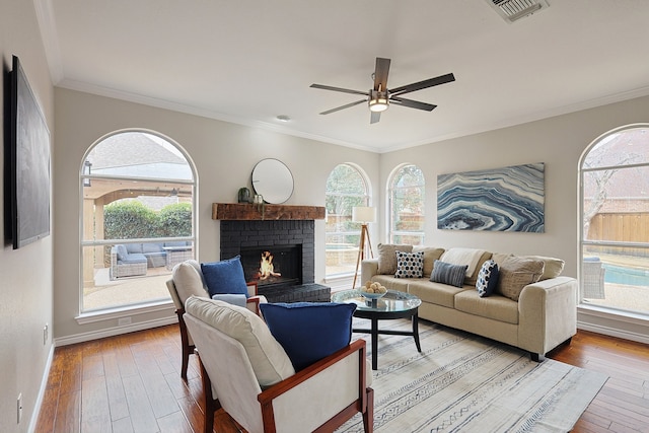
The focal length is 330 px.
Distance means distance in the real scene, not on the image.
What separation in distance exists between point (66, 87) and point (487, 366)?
16.1ft

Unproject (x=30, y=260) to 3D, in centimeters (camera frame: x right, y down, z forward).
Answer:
(-189, 28, 209)

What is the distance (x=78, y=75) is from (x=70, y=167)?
0.93m

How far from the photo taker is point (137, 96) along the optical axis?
3.73 m

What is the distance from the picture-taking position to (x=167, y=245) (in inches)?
161

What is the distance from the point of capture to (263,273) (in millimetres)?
4875

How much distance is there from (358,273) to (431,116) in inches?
120

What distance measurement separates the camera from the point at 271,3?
210cm

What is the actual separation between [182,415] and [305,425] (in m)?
1.12

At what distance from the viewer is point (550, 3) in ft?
6.80

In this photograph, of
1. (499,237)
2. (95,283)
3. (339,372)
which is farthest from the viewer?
(499,237)

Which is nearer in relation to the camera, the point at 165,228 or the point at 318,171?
the point at 165,228

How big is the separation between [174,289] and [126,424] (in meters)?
0.93

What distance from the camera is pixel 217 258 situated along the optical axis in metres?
4.35

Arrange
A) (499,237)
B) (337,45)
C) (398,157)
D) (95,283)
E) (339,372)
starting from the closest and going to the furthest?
(339,372)
(337,45)
(95,283)
(499,237)
(398,157)

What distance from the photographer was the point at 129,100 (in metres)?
3.71

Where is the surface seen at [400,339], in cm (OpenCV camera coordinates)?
(82, 133, 353)

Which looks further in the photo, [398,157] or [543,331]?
[398,157]

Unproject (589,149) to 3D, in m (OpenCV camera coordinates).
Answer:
(3.20, -0.81, 3.93)

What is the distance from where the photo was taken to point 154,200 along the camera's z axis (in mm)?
4008

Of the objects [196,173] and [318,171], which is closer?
[196,173]

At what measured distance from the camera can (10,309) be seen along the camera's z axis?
1.58 metres

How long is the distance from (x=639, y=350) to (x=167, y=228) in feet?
17.6
